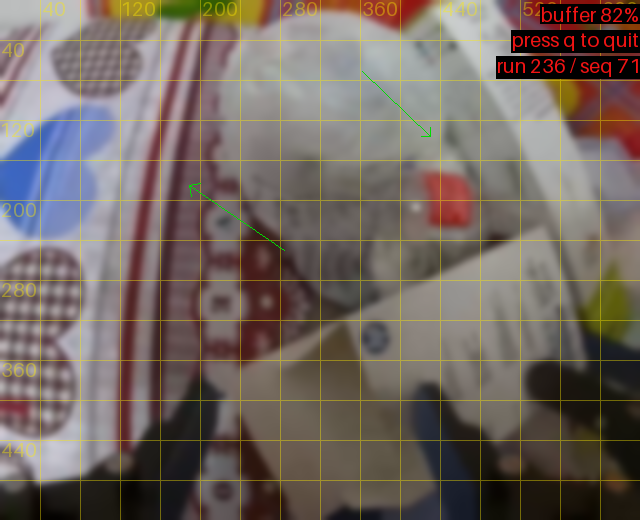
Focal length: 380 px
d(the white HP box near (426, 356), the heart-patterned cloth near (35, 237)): 7 inches
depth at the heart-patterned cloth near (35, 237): 6 inches
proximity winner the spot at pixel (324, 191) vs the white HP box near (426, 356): the white HP box near (426, 356)
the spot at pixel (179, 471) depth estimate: 3 inches
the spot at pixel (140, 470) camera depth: 3 inches
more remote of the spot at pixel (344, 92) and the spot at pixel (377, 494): the spot at pixel (344, 92)
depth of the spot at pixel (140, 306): 6 inches
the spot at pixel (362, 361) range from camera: 5 inches
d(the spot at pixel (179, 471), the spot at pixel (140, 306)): 4 inches
